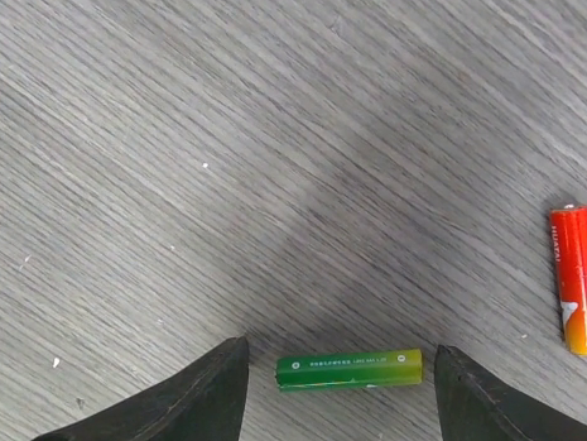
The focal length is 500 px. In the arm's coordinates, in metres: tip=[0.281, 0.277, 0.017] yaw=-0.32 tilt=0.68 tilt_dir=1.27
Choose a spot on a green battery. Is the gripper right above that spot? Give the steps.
Green battery: pixel (350, 368)
Where the gripper would land: (339, 351)
Error right in the image ≈ 0.003 m
Error up in the image ≈ -0.004 m
Image right, in the arm's axes = (cos(yaw), sin(yaw)) = (cos(-0.32), sin(-0.32)) = (0.949, -0.315)
Image up, in the arm's axes = (-sin(yaw), cos(yaw)) = (0.315, 0.949)
Move = error right * image right + error up * image up = 0.003 * (0.949, -0.315) + (-0.004) * (0.315, 0.949) = (0.002, -0.005) m
Goal = tip + move = (0.281, 0.277) + (0.002, -0.005) = (0.283, 0.272) m
Distance to move = sqrt(0.002^2 + (-0.005)^2) = 0.005 m
Lined up (within 0.02 m)? 0.005 < 0.02, so yes
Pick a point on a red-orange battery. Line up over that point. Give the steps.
Red-orange battery: pixel (576, 279)
Where the gripper would land: (339, 351)
Error right in the image ≈ 0.066 m
Error up in the image ≈ 0.024 m
Image right, in the arm's axes = (cos(yaw), sin(yaw)) = (cos(-0.32), sin(-0.32)) = (0.949, -0.315)
Image up, in the arm's axes = (-sin(yaw), cos(yaw)) = (0.315, 0.949)
Move = error right * image right + error up * image up = 0.066 * (0.949, -0.315) + 0.024 * (0.315, 0.949) = (0.070, 0.002) m
Goal = tip + move = (0.281, 0.277) + (0.070, 0.002) = (0.351, 0.279) m
Distance to move = sqrt(0.070^2 + 0.002^2) = 0.070 m
Lined up before the move (within 0.02 m)? 0.070 >= 0.02, so no
